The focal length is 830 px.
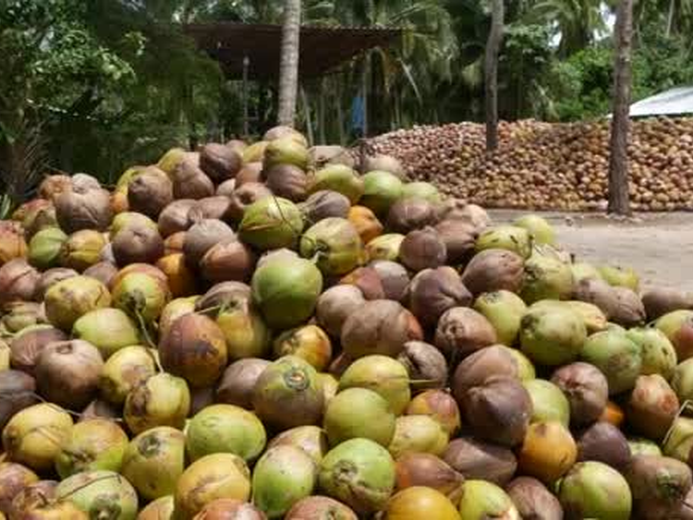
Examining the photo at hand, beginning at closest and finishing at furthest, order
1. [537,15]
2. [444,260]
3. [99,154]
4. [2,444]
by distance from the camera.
1. [2,444]
2. [444,260]
3. [99,154]
4. [537,15]

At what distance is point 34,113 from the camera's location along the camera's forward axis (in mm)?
9281

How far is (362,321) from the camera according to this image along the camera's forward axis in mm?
2670

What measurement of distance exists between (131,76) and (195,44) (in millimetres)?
2890

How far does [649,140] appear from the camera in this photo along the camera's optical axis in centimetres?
1596

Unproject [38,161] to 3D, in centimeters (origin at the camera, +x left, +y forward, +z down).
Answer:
(353, 936, -113)

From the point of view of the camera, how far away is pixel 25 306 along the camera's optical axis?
3.09 metres

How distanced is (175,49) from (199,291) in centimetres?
934

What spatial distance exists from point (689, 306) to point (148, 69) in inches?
374

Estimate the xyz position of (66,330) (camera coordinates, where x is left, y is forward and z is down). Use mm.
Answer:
(990, 2881, 250)

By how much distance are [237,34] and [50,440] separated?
488 inches

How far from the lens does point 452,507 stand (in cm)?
220

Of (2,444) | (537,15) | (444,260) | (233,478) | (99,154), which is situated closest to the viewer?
(233,478)

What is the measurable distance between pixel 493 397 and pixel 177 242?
57.5 inches

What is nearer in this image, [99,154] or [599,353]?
[599,353]

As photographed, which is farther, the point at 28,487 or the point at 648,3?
the point at 648,3

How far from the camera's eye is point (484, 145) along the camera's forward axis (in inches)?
736

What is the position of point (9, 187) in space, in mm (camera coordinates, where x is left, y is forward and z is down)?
(3699, 8948, -793)

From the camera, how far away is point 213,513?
2.00 meters

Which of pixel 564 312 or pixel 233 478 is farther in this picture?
pixel 564 312

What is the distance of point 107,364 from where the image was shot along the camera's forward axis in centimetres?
260

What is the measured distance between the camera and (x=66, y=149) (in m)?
9.89

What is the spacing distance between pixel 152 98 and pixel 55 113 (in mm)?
2014
